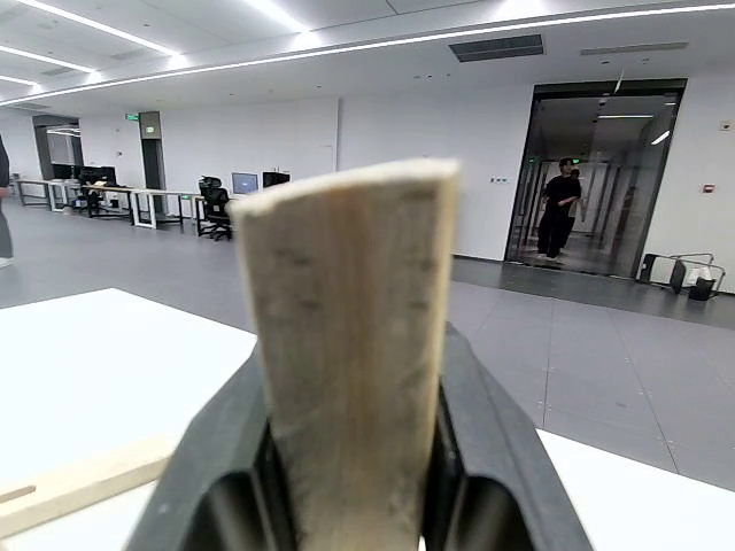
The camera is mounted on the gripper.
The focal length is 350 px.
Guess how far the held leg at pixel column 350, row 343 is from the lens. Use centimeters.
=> 5.1
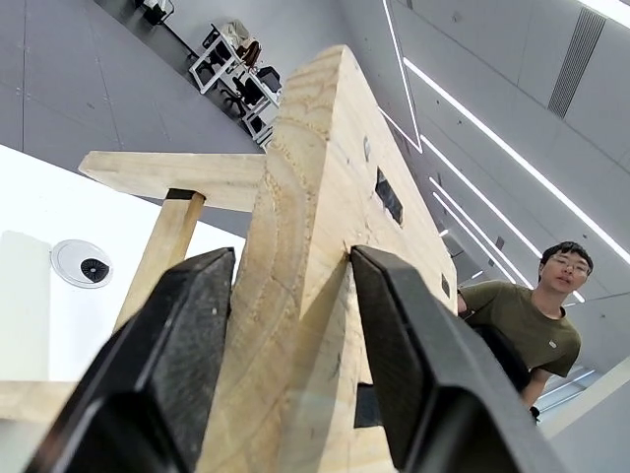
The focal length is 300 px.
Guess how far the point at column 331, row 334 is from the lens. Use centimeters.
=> 9.0
